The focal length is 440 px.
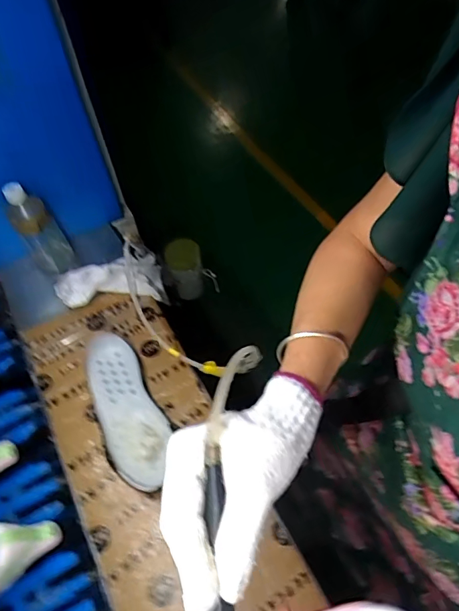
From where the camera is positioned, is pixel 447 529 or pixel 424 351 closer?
pixel 424 351

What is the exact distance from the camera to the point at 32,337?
2.492 feet

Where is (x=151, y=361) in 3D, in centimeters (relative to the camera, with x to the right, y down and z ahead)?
(-12.8, 9.2, 72.5)

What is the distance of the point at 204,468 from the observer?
282mm

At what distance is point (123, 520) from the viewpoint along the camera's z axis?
23.32 inches

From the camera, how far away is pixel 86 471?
63.4 cm

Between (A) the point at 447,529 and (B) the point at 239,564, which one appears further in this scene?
(A) the point at 447,529

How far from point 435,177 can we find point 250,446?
207 mm

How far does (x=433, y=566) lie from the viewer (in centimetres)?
38.1

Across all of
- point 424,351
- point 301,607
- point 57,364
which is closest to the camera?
point 424,351

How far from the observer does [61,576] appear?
1.957 ft

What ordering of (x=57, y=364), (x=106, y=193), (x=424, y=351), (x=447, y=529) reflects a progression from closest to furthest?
1. (x=424, y=351)
2. (x=447, y=529)
3. (x=57, y=364)
4. (x=106, y=193)

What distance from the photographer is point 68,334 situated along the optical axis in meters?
0.767

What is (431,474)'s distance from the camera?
35.2cm

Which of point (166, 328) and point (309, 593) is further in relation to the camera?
point (166, 328)

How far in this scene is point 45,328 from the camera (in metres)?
0.768

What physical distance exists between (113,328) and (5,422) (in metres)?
0.225

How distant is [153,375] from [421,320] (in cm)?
50.5

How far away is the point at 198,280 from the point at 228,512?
0.696 m

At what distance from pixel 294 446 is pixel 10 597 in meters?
0.533

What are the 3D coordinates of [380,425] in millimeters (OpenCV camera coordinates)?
(147, 118, 429)

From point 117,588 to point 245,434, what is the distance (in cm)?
39.8

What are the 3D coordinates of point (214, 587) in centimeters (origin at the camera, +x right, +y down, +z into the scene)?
(-0.8, 15.9, 24.9)
